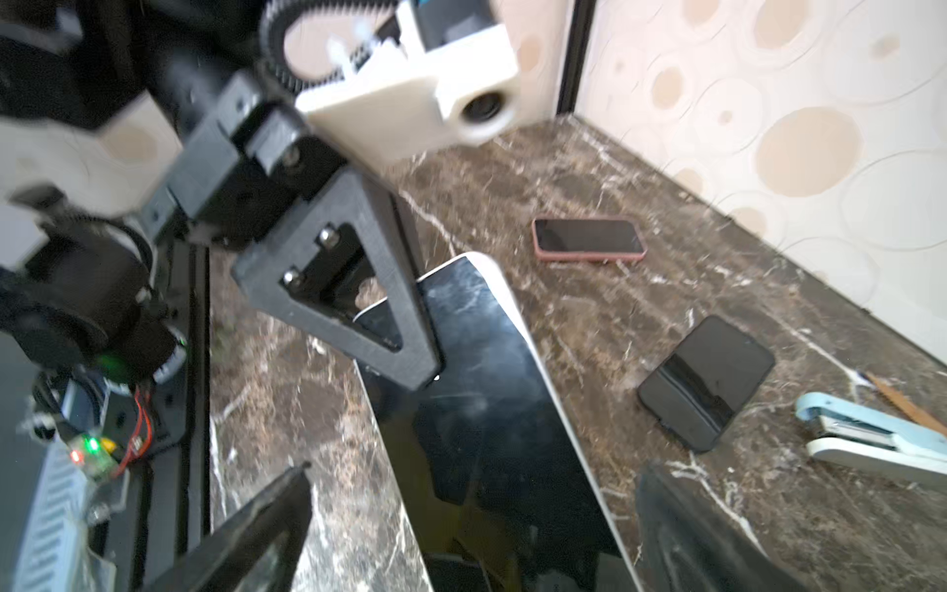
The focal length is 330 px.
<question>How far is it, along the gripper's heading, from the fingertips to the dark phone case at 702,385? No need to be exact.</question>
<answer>19 centimeters.</answer>
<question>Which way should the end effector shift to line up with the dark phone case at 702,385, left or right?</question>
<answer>Right.</answer>
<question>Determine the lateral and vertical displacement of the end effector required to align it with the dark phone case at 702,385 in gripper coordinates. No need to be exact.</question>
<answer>Right: 23 centimeters, down: 14 centimeters.</answer>
